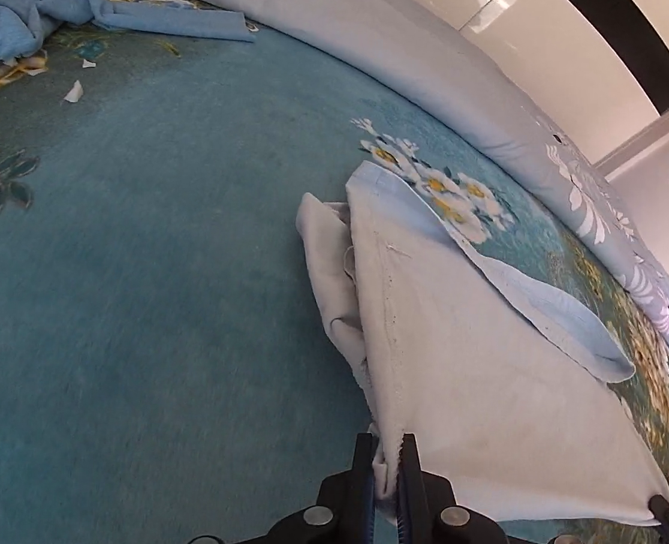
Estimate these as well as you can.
Prompt: Estimate the distance between the camera and the point at [434, 62]. In inches, please. No need to be exact.
Response: 20 inches

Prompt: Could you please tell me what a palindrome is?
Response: A palindrome is a word or phrase that reads the same forwards and backwards, such as "level".

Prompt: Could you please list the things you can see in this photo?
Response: I can see a pale folded cloth item, black gripper jaws, a teal floral blanket, a blue cloth, some small white scraps and a pale bundle of flowered fabric.

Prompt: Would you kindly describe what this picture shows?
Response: A black gripper holds the edge of a pale, partly folded piece of cloth lying on a teal surface with a floral pattern.

Prompt: Find the distance between the teal floral blanket at [104, 284] and the camera. In inches, please. No need to be exact.
Response: 6 inches

